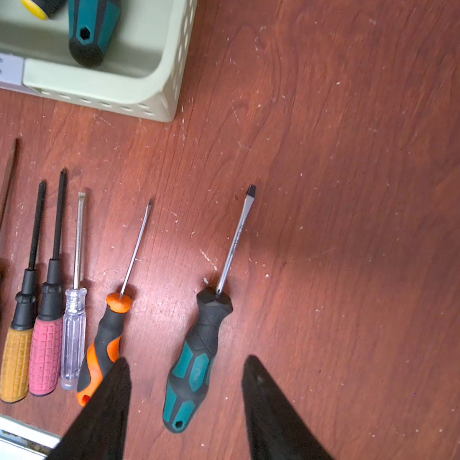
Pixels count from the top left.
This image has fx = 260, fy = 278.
Does the direction the gripper faces take it within 0.03 m of the lone teal-handled screwdriver at (206, 323)?
[a] No [b] Yes
Answer: [a]
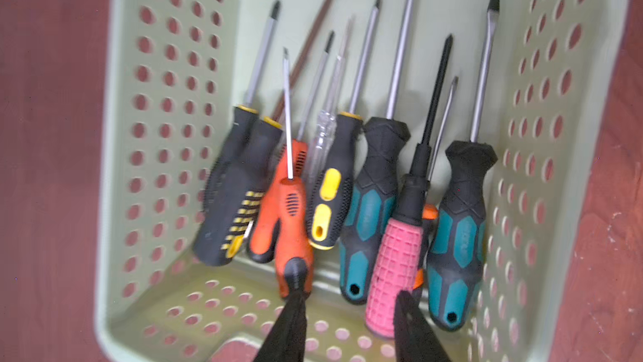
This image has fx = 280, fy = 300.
Does the direction the gripper faces take it within 0.03 m of the orange handle at (287, 215)?
[a] No [b] Yes
Answer: [a]
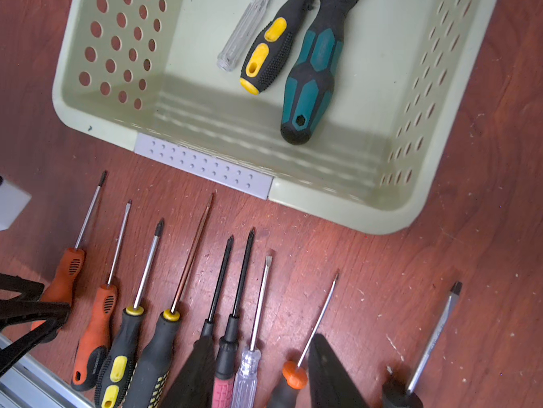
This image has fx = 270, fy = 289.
Does the direction the gripper faces take it within 0.02 m of the bin at (350, 207)?
[a] Yes [b] No
Answer: [b]
